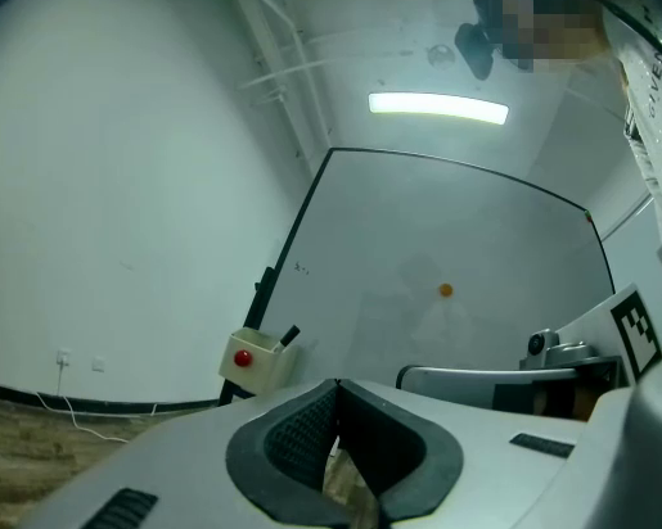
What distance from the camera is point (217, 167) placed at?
1618mm

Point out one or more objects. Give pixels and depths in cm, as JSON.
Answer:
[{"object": "box", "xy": [261, 366], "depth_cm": 31.4}]

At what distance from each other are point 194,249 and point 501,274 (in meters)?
2.032

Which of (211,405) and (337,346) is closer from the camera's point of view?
(337,346)

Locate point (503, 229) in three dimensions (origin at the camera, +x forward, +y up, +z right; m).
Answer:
(0.490, 0.126, 0.538)

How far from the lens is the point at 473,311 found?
0.397 metres

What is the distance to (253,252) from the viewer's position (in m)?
2.239

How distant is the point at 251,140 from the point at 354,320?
2.307m

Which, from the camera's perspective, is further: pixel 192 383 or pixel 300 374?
pixel 192 383

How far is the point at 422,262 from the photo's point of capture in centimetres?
47.8

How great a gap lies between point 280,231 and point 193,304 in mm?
1481

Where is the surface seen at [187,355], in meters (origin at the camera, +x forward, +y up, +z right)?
(1.525, -0.851, -1.424)

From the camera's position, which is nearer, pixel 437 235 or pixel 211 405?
pixel 437 235

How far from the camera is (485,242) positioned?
479 millimetres

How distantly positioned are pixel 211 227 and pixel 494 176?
2.067m

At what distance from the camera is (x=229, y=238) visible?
1.899 m

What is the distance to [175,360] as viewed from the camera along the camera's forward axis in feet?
4.620

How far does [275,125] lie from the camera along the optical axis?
219.5 cm
